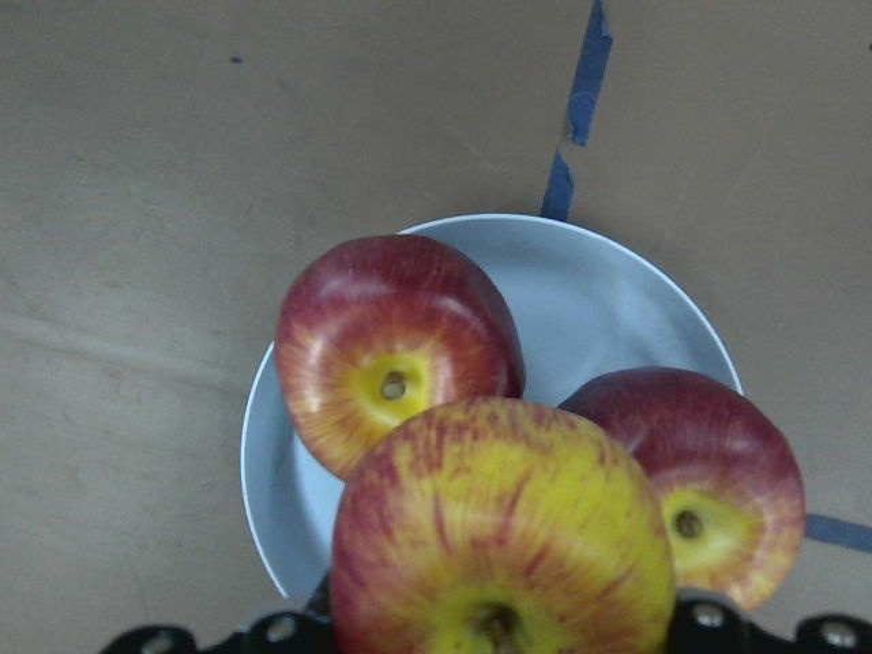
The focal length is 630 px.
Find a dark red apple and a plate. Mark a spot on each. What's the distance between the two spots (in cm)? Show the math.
Dark red apple: at (395, 327), depth ≈ 17.0 cm
Plate: at (594, 309), depth ≈ 23.1 cm
Offset across the image ≈ 6.8 cm
Depth offset = 23.1 - 17.0 = 6.1 cm
Total distance = √(offset across the image² + depth offset²) = √(6.8² + 6.1²) = 9.1 cm
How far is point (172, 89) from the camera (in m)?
0.235
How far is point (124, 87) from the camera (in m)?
0.235
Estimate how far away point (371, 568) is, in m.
0.111
